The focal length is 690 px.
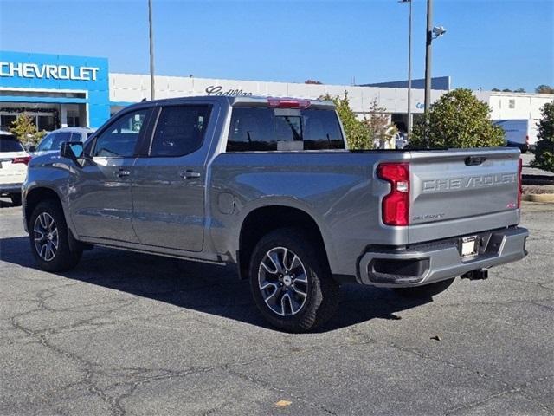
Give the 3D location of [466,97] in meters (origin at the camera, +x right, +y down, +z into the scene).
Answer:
(4.46, -2.60, 16.39)

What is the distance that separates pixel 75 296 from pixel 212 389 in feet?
10.2

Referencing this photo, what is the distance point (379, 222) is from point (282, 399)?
154 centimetres

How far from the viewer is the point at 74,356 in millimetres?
5223

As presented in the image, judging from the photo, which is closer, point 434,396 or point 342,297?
point 434,396

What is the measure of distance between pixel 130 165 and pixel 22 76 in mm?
33195

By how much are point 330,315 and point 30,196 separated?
4.63m

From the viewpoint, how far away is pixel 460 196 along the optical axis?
5539mm

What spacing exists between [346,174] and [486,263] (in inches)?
57.7

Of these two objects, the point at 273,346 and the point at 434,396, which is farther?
the point at 273,346

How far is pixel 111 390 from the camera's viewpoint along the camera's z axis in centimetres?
454

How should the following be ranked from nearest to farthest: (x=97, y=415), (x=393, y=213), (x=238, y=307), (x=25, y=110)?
(x=97, y=415)
(x=393, y=213)
(x=238, y=307)
(x=25, y=110)

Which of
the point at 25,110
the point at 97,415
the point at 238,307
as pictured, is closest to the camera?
the point at 97,415

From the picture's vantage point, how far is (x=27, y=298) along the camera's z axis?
7.08 metres

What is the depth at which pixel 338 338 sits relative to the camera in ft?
18.6

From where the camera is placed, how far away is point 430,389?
451 centimetres

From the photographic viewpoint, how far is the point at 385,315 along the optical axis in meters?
6.37

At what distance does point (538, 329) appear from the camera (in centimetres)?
588

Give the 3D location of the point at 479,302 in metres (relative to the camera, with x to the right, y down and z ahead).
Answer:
(2.00, 0.93, 6.84)

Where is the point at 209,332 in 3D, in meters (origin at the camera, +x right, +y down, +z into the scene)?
(-0.56, 1.04, 5.84)

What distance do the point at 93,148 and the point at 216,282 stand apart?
6.68ft

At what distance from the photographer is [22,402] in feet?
14.3

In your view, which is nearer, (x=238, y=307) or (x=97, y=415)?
(x=97, y=415)
